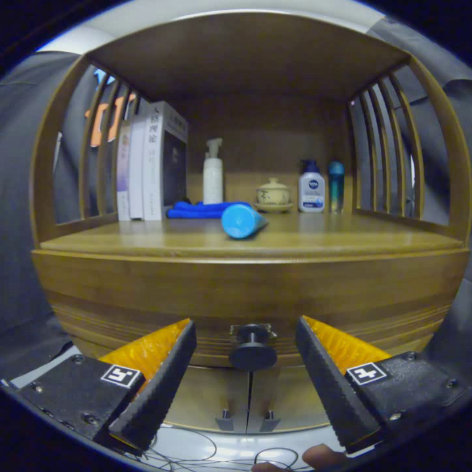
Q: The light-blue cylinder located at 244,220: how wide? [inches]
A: 1.3 in or so.
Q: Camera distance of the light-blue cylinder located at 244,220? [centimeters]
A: Depth: 18.9 cm.
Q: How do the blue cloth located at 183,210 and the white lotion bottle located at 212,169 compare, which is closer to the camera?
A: Going with the blue cloth.
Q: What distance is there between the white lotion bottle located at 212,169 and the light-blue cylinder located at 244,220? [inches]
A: I get 12.1 in.
